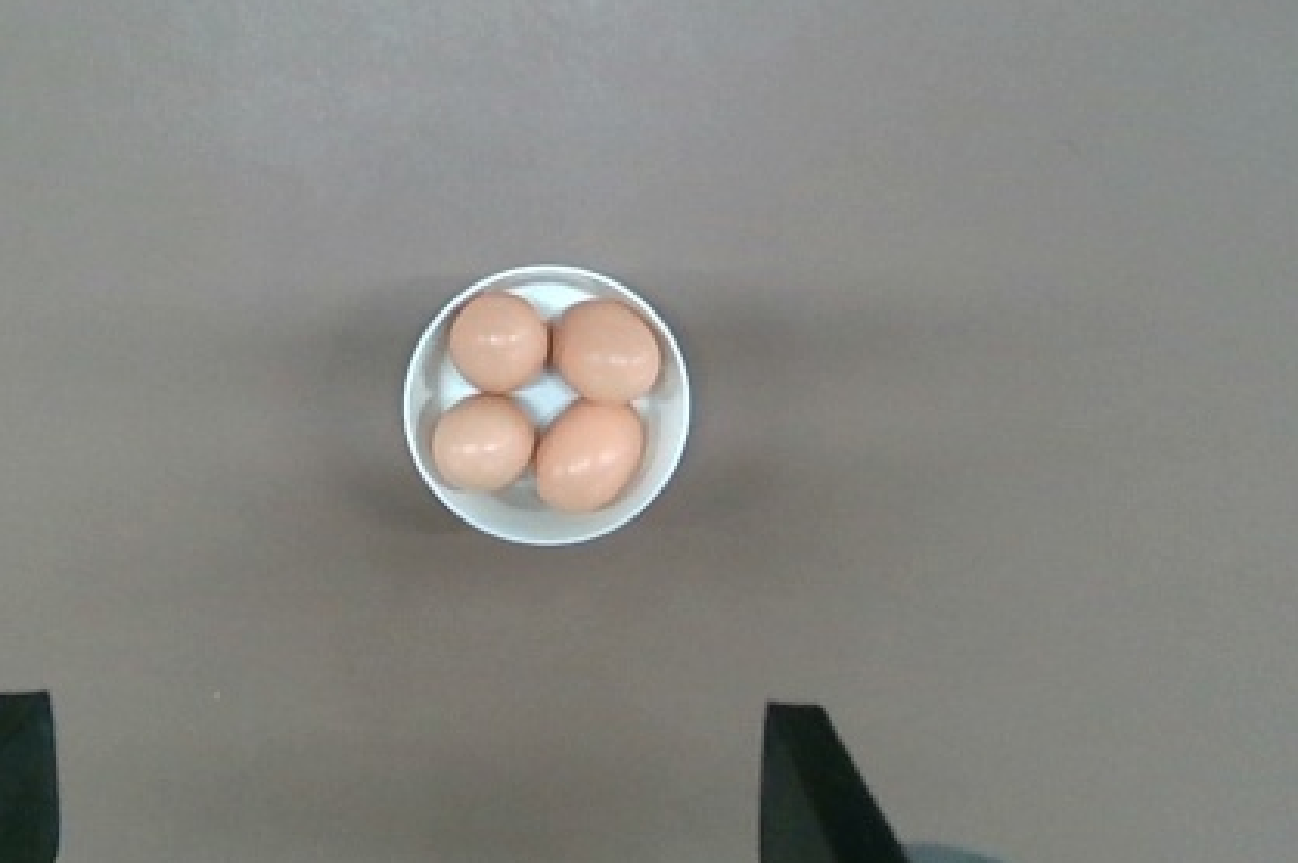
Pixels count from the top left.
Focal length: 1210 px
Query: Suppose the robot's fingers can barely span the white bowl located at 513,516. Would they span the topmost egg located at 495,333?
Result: yes
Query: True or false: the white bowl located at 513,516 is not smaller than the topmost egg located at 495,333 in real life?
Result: true
